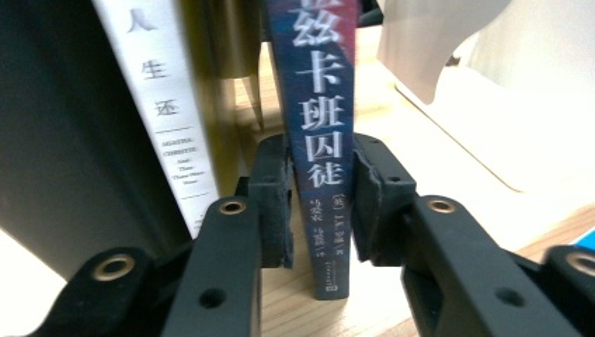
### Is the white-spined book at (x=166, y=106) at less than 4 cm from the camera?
No.

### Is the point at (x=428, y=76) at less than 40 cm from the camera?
Yes.

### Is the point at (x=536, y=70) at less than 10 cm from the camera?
No.

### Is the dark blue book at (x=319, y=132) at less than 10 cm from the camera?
Yes.

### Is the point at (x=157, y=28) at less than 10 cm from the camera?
Yes.

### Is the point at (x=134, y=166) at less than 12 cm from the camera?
Yes.

